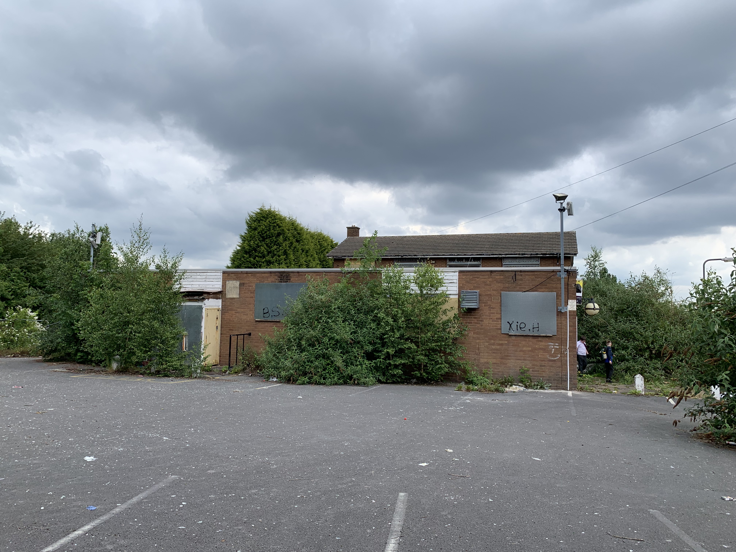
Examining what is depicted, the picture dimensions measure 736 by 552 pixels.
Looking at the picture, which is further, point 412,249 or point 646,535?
point 412,249

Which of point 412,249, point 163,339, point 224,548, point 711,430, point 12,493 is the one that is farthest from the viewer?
point 412,249

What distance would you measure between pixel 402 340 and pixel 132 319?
8.10 meters

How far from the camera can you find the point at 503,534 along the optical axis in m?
4.07

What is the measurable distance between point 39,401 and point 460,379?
11485 mm

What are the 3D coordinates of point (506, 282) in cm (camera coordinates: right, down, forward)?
(450, 20, 1631)

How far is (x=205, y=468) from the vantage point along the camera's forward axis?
574 centimetres

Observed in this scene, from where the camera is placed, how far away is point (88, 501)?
463 centimetres

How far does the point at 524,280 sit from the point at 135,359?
12365 millimetres

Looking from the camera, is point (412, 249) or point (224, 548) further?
point (412, 249)

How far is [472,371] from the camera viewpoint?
15953 millimetres

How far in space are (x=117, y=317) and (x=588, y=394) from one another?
46.5 ft

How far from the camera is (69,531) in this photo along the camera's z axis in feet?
13.0

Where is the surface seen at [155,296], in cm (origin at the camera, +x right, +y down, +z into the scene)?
(-654, 64, 1545)

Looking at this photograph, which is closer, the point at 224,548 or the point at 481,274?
the point at 224,548

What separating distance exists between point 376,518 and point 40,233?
148ft

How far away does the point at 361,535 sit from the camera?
400cm

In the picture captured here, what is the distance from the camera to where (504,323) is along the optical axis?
53.1 ft

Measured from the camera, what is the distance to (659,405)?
13070 mm

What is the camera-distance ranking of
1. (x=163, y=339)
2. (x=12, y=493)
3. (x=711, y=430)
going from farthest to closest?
(x=163, y=339)
(x=711, y=430)
(x=12, y=493)

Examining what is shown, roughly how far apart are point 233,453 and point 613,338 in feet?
59.4

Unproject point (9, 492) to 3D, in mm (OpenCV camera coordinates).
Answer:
(-3447, 2083, 4840)

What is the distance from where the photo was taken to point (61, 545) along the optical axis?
146 inches
